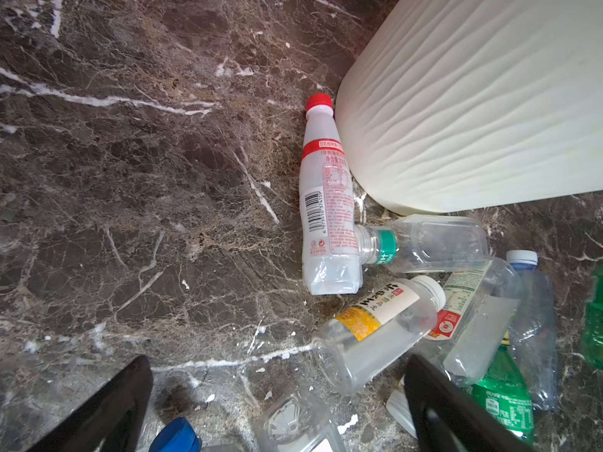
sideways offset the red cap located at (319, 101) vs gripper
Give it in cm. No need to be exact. 5 centimeters to the right.
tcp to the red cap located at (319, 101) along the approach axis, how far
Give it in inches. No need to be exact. 10 inches.
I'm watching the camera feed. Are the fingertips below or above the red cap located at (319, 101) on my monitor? Below.
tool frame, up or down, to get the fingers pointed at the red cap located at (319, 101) Up.
